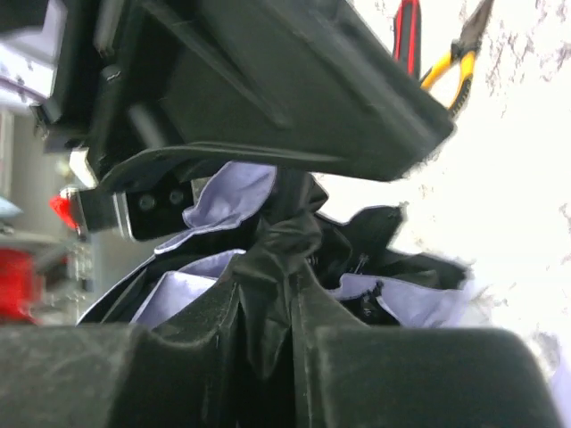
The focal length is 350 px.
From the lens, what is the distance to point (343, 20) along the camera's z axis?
0.077 m

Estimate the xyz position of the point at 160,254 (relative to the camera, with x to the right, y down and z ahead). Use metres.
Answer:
(-0.062, 0.019, 0.168)

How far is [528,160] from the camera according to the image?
352 millimetres

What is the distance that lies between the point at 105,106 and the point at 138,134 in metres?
0.014

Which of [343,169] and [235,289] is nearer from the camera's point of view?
[343,169]

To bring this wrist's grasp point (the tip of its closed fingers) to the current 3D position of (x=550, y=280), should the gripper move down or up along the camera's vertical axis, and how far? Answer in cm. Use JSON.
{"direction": "down", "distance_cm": 4.1}

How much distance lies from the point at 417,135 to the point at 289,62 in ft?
0.114

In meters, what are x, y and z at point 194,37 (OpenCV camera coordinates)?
(-0.025, -0.047, 0.091)

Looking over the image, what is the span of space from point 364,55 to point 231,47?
0.036 m

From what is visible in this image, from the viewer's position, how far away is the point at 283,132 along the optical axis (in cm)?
8.9

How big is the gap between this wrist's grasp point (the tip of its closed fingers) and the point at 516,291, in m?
0.305

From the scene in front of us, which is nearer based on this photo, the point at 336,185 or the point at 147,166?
the point at 147,166

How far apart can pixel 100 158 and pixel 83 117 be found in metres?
0.016

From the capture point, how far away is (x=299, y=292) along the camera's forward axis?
10.0 cm

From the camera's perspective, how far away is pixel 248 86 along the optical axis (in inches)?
3.61

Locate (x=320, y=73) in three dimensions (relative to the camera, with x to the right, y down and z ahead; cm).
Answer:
(0.7, -3.2, 7.9)

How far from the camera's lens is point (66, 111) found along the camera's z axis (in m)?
0.121

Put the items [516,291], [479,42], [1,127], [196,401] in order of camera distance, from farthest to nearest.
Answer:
1. [1,127]
2. [479,42]
3. [516,291]
4. [196,401]

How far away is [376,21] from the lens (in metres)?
0.473

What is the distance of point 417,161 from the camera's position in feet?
0.239

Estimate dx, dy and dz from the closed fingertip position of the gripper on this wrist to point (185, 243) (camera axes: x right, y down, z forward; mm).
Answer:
(-44, -6, 22)

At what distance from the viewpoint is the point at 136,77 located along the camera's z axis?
0.344 ft

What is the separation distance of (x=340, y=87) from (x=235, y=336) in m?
0.061

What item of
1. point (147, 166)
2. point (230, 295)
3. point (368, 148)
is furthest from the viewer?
point (147, 166)

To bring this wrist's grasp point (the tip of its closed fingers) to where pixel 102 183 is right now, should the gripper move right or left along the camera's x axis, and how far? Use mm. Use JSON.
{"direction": "left", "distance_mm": 62}

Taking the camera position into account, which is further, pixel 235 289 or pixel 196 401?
pixel 235 289

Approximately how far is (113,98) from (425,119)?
0.092 m
